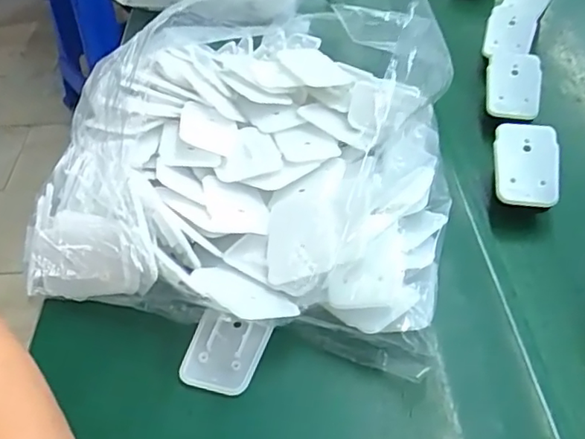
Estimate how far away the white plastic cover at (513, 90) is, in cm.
48.1
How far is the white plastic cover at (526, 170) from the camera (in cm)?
41.2
